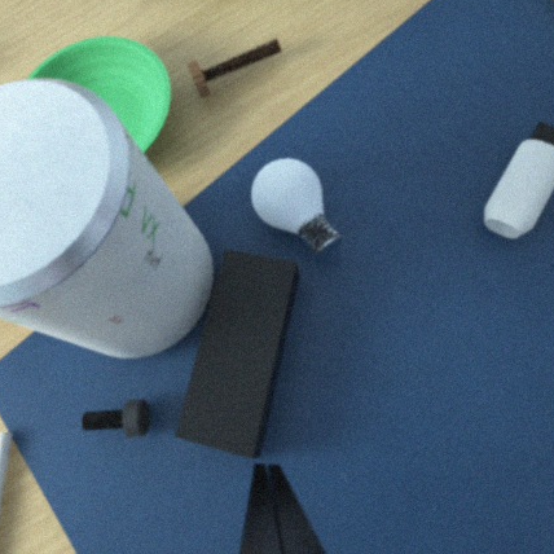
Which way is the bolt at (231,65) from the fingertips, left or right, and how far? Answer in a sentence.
The left-right offset of the bolt at (231,65) with respect to the end effector is 1 cm left.

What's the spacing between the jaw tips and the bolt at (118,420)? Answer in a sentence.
The separation between the fingertips and the bolt at (118,420) measures 11 cm.

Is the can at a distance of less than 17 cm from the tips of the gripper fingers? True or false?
True

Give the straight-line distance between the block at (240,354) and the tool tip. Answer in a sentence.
The distance separating the block at (240,354) from the fingertips is 9 cm.

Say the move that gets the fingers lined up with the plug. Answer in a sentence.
Lining up the fingers on the plug means moving them 11 cm right and 8 cm up.

